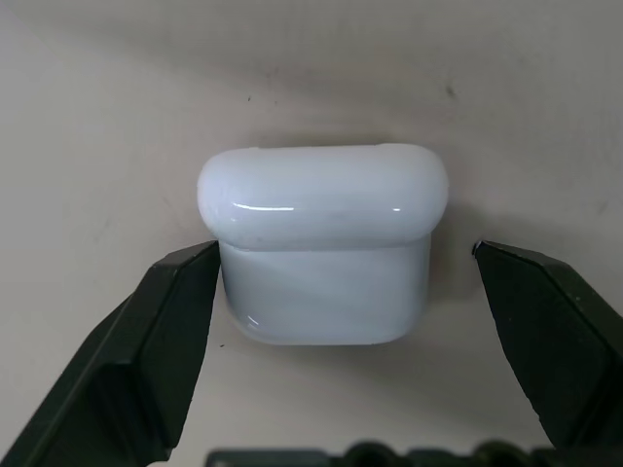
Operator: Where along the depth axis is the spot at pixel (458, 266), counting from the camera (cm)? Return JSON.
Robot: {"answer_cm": 9.9}
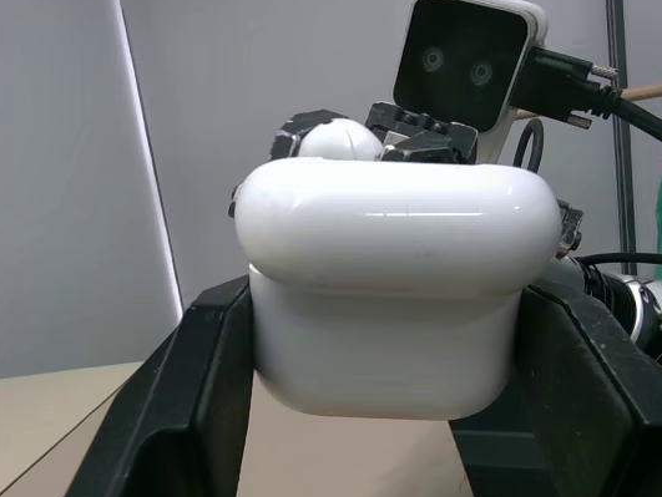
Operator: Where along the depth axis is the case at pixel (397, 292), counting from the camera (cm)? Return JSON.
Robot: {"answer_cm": 7.8}
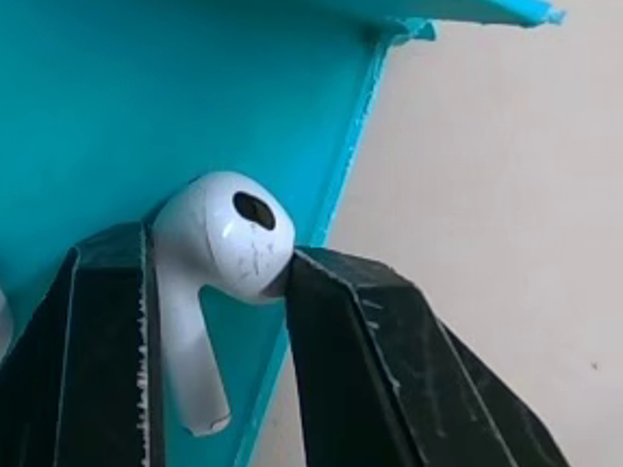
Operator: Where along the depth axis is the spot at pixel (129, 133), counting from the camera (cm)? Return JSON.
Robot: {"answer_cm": 10.1}
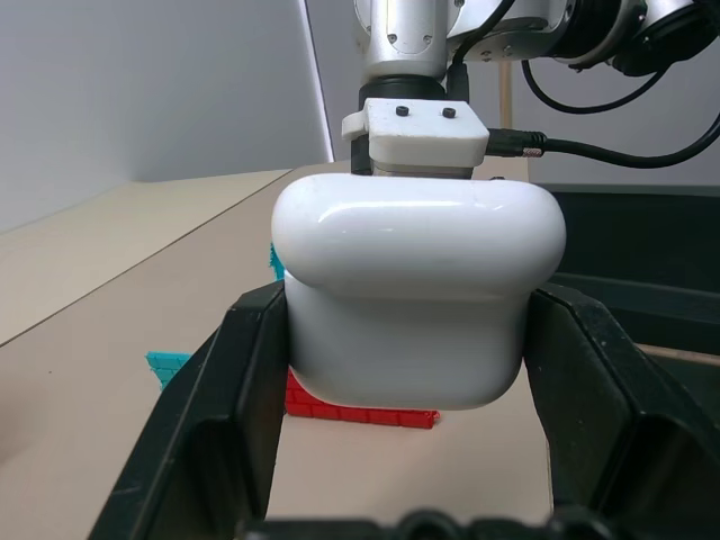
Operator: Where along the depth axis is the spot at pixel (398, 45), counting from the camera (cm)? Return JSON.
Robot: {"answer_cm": 20.4}
